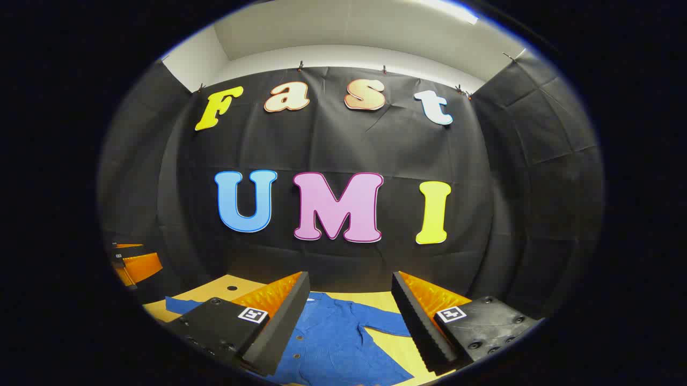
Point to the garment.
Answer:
(333, 343)

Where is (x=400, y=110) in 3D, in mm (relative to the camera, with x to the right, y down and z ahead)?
(270, -482, 705)

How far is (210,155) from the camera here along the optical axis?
2.066 feet

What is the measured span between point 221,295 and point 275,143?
32.81 inches

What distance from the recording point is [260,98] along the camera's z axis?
0.668m

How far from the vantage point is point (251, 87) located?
0.651 meters

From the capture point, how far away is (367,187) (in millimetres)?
689

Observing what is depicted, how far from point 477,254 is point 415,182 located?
614mm

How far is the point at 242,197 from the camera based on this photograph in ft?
2.214

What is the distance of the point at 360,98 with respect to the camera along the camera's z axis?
2.337 ft

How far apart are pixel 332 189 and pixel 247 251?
0.529 metres

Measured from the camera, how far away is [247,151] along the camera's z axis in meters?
0.678

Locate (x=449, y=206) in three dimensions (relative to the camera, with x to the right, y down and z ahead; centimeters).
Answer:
(48.7, 5.0, 69.1)

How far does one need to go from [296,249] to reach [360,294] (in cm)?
39.4

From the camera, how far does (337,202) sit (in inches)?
27.11
